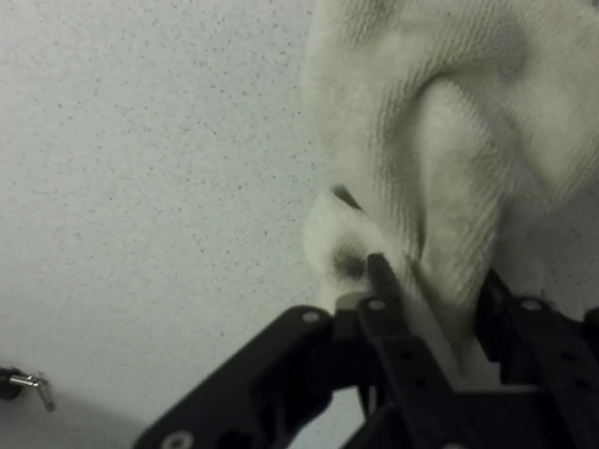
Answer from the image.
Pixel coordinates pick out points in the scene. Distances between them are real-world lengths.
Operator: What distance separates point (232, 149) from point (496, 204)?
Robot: 176 millimetres.
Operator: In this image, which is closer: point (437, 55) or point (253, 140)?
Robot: Point (437, 55).
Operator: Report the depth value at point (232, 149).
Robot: 279 millimetres.
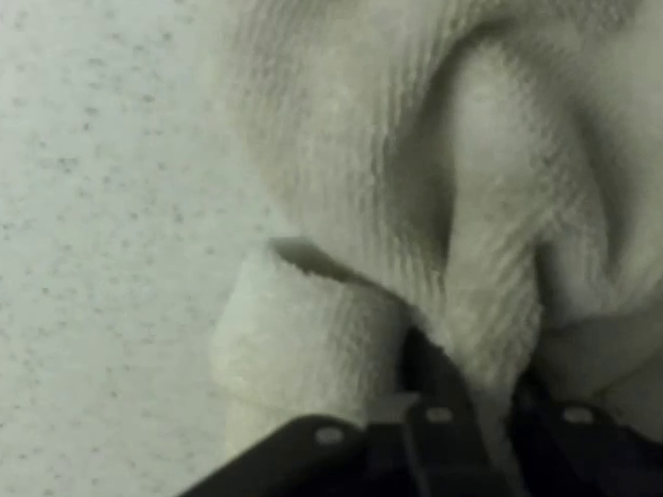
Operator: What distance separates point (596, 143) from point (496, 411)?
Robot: 52 millimetres.
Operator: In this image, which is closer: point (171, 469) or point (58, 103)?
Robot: Point (58, 103).
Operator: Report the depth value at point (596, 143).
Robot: 144 millimetres.
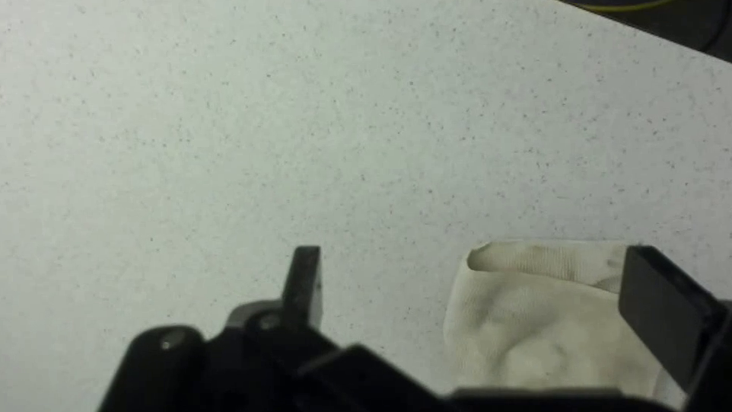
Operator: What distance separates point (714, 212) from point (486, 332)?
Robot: 166 millimetres.
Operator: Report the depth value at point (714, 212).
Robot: 357 millimetres.
